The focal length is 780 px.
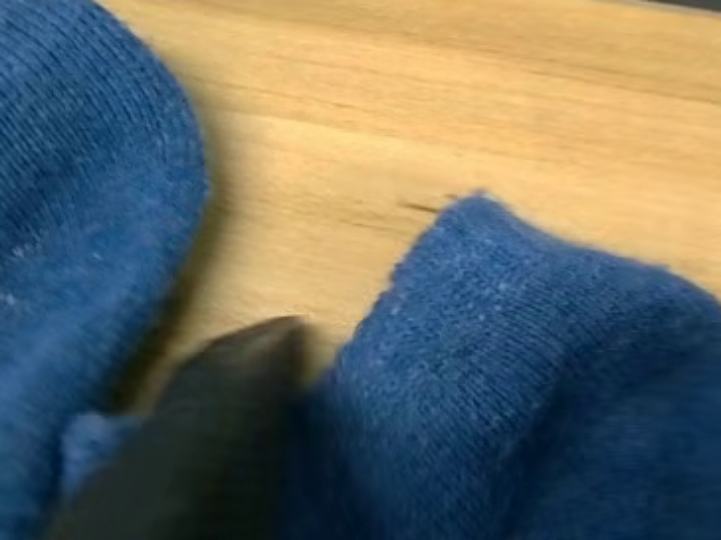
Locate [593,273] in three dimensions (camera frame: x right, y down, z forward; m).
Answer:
(0.029, 0.001, 0.093)

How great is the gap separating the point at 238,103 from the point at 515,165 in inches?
1.63

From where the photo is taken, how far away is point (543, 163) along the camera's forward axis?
4.20 inches

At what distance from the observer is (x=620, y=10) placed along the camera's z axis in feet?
0.377

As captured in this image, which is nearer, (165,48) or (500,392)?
(500,392)

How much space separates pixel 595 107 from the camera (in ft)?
0.359

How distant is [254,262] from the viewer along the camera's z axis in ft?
0.348

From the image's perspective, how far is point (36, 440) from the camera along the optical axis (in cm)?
9.5

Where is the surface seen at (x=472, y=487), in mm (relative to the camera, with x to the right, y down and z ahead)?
(13, 25, 87)

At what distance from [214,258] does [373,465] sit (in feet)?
0.116

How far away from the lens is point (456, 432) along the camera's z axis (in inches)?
3.44

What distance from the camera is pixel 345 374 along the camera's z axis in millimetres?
95

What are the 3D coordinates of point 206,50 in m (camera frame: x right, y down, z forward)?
(-0.023, -0.033, 0.120)

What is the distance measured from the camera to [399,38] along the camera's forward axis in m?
0.117

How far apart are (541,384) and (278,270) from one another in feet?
0.125

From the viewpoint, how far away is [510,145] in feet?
0.356

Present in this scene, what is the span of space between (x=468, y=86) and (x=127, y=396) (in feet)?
0.206

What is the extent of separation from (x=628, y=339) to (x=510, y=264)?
0.057ft

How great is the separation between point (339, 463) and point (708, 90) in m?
0.074

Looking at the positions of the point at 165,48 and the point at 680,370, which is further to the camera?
the point at 165,48

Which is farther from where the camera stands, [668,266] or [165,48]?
[165,48]
